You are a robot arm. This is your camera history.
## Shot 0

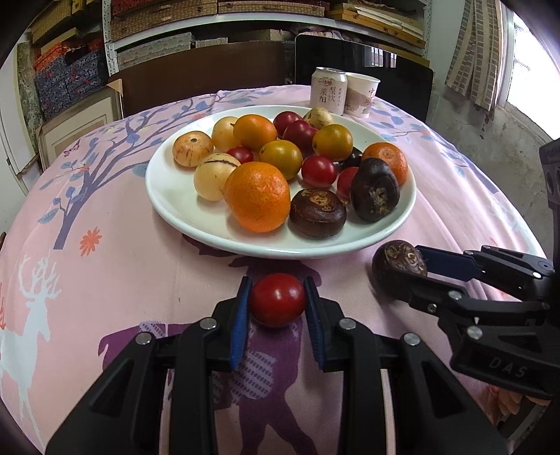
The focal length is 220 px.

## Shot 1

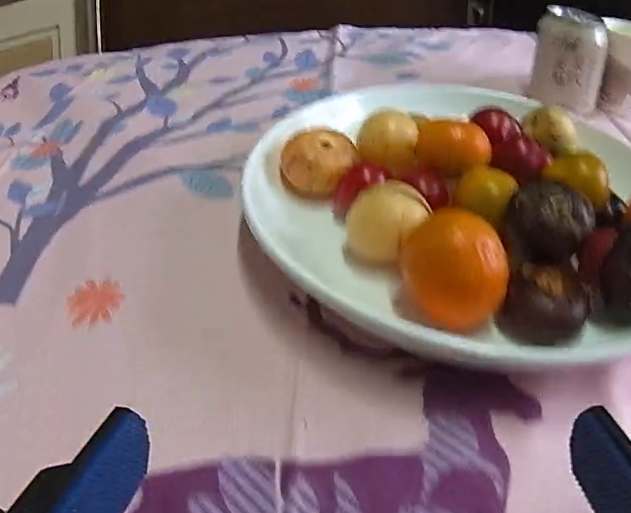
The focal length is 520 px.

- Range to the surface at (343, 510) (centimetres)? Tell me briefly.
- Depth: 16.3 cm.
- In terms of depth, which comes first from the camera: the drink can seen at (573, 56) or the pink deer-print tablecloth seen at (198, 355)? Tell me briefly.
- That would be the pink deer-print tablecloth.
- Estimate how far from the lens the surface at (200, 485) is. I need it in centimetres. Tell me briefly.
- Roughly 17.1 cm from the viewpoint.
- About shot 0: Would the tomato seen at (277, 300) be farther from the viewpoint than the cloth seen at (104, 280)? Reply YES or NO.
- NO
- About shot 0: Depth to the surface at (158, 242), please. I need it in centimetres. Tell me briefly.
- Approximately 15.5 cm.
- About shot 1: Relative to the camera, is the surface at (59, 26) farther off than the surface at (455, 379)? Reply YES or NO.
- YES
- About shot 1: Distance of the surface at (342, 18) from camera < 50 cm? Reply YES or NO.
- NO
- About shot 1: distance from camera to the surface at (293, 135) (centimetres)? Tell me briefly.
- That's 28.9 cm.
